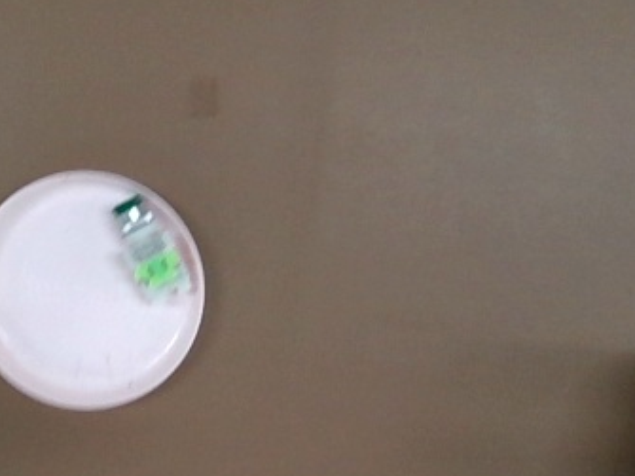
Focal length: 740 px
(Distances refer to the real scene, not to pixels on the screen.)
The vector from pixel column 315, row 135 to pixel column 103, row 239 has a length of 18.7 cm.
The picture puts pixel column 108, row 399 at a depth of 56.3 cm.
The distance between the lens and the plate at column 44, row 319 is 56.1 cm.
